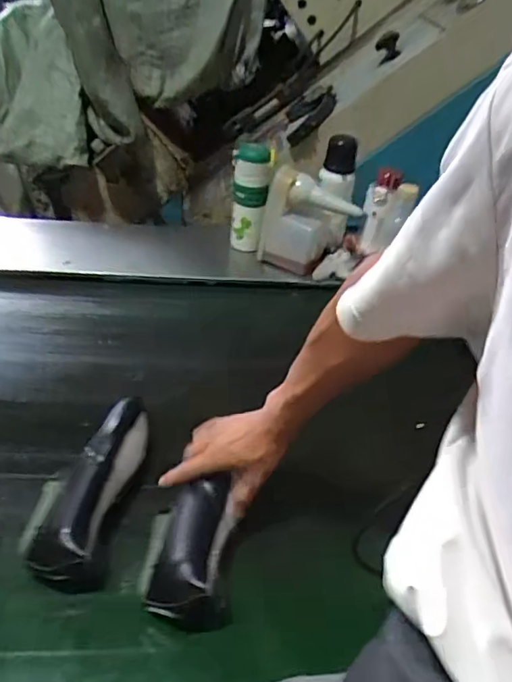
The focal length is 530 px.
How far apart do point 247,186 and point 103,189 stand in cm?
50.5

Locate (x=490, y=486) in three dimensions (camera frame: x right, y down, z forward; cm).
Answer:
(12.9, 8.0, 29.1)

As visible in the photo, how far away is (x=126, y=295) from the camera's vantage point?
104.6 cm

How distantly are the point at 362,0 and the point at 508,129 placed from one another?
4.691 ft

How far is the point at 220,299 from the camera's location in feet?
3.48

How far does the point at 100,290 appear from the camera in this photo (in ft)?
3.44

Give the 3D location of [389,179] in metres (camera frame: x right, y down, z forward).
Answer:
(0.282, -0.342, 1.121)

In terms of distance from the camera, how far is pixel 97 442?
68.8cm

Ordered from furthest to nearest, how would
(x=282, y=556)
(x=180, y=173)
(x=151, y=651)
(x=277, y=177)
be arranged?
(x=180, y=173)
(x=277, y=177)
(x=282, y=556)
(x=151, y=651)

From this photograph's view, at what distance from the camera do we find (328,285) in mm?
1129

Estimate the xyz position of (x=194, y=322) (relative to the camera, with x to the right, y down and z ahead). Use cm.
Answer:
(-11.8, -3.6, 102.2)

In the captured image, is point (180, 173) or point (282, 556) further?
point (180, 173)

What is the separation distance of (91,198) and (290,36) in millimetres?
819

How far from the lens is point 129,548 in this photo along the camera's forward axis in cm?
66.7

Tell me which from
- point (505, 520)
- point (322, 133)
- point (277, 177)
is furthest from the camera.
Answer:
point (322, 133)

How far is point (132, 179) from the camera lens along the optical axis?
4.587 feet

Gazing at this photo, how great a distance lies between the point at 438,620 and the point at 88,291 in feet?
2.90

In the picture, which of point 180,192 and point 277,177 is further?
point 180,192

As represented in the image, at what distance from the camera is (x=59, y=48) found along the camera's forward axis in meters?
1.28

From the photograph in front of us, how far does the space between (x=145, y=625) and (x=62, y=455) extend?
28.5 centimetres

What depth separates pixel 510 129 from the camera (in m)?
0.22

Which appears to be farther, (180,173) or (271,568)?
(180,173)

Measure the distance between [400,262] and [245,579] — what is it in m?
0.46
